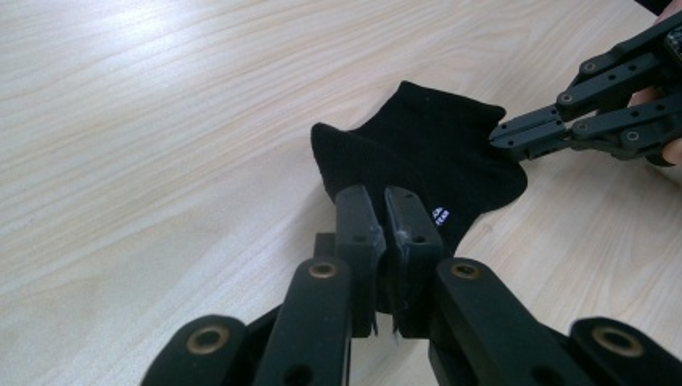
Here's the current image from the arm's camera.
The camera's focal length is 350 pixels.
how much farther is the spot at pixel <666, 217> compared to the spot at pixel <467, 246>
Answer in inches. 1.9 inches.
How far apart are the spot at pixel <666, 217> and the spot at pixel <171, 193> in real space, point to point in inches? 12.6 inches.
Along the optical axis, what's the offset from the spot at pixel <61, 274> to the spot at pixel <521, 238> in inches? 2.4 inches.
Compute the depth of the spot at pixel <483, 161> in camera coordinates. Answer in inches. 8.7 inches.
nearer the camera? the spot at pixel <295, 306> or the spot at pixel <171, 193> The spot at pixel <295, 306>.
